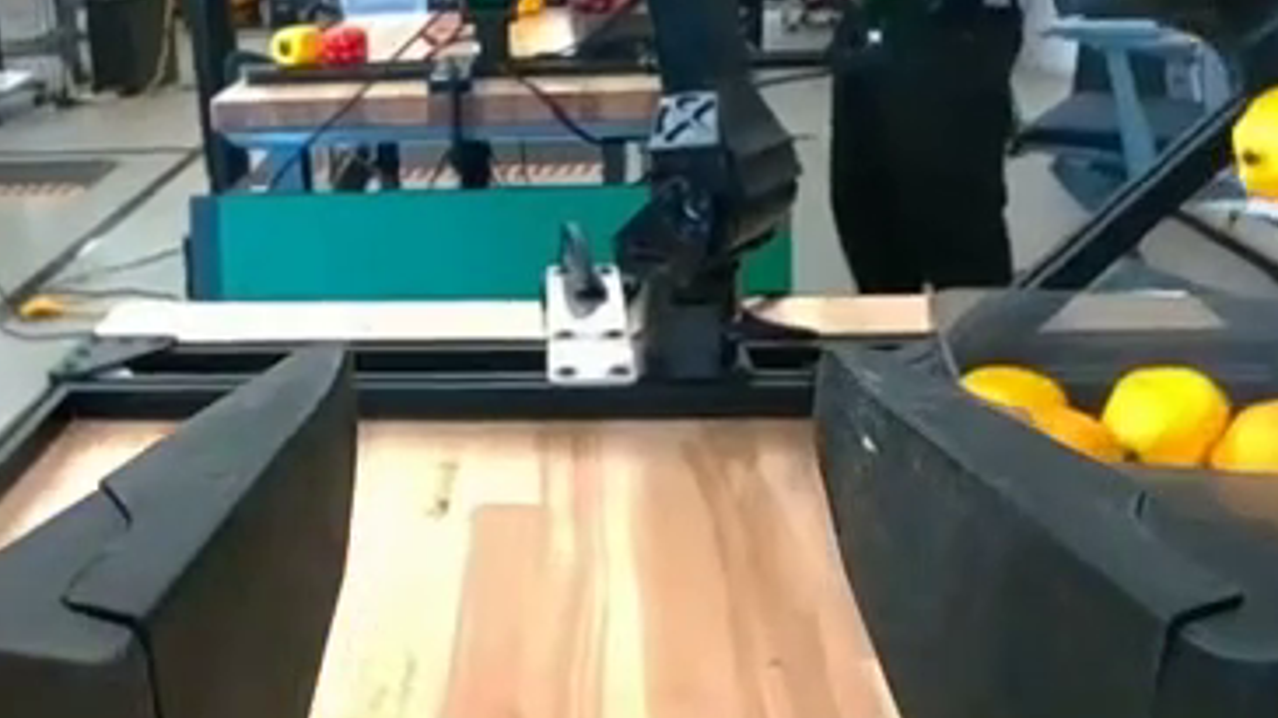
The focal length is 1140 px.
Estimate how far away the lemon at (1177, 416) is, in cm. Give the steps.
True size: about 5.7 cm
Edges: (1104, 416), (1230, 416)
Apparent size = 1230 - 1104 = 126 px
Depth = focal length * true size / apparent size = 1140 * 5.7 / 126 = 51.6 cm
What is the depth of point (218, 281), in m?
1.64
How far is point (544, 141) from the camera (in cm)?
176.9
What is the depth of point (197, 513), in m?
0.07
